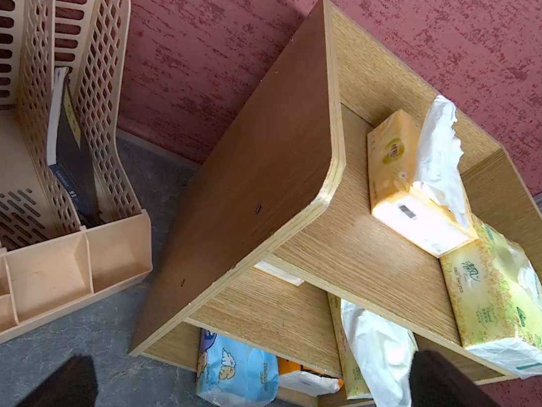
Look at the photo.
[INFO] sideways move to the blue book (m): left by 0.21
[INFO] gap fingertips the blue pack (m): 0.40
[INFO] depth at the blue book (m): 0.36
